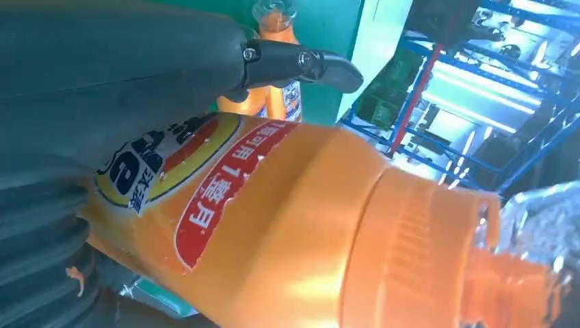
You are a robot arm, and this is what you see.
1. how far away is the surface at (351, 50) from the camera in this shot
Approximately 800 mm.
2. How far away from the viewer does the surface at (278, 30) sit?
Approximately 402 mm.
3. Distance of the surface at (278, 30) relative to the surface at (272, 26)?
Approximately 9 mm.
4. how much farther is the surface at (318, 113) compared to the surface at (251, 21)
Approximately 428 mm.
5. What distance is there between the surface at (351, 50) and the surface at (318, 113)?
Approximately 192 mm.
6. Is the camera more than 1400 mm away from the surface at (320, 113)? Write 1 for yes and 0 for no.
0
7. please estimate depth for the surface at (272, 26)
Approximately 401 mm.
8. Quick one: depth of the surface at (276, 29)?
Approximately 402 mm.
